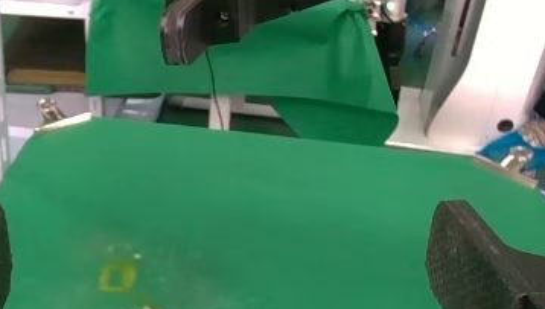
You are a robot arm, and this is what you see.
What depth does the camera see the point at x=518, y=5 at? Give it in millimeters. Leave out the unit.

1894

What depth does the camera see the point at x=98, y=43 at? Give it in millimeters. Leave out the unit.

1355

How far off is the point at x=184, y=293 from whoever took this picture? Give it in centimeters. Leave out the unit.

56.3

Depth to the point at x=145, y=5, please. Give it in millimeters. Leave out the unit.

1312

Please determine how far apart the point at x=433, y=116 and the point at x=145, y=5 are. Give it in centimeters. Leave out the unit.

111.0

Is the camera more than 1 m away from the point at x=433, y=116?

yes

